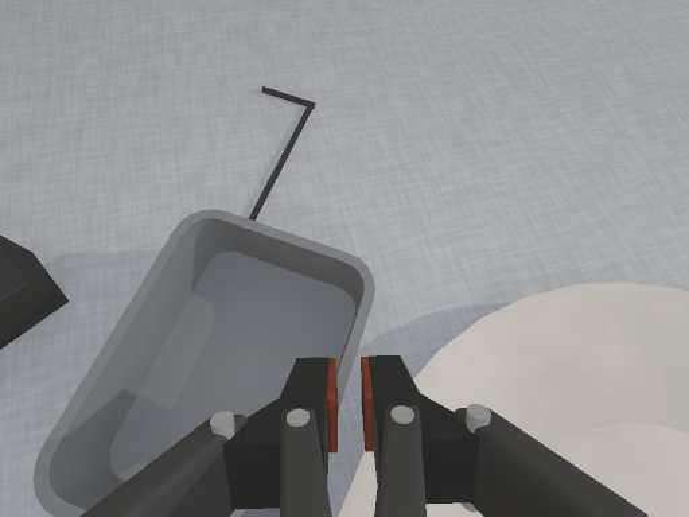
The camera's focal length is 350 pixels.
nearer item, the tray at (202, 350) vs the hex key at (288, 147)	tray
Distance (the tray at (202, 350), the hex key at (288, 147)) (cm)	10.2
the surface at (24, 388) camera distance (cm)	12.8
